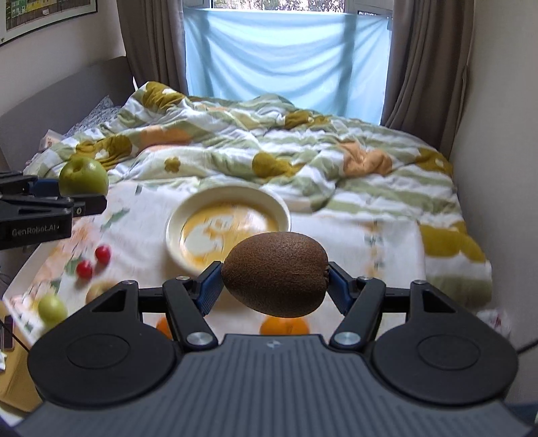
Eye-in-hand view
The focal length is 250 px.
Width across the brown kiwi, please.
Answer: 5.3 cm
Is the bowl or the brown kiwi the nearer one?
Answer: The brown kiwi
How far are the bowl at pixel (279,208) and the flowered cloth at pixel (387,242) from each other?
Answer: 18.7 cm
